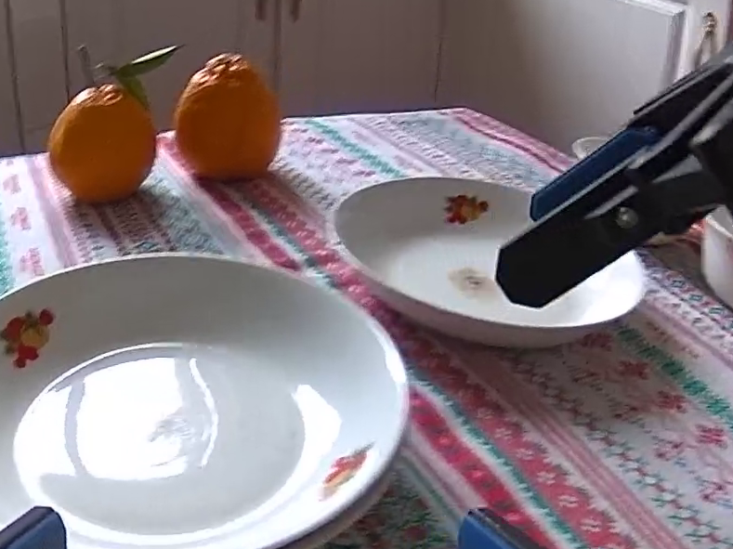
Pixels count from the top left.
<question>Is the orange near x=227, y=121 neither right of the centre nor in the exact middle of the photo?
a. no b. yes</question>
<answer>b</answer>
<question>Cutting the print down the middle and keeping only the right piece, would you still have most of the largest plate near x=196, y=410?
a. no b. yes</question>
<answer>a</answer>
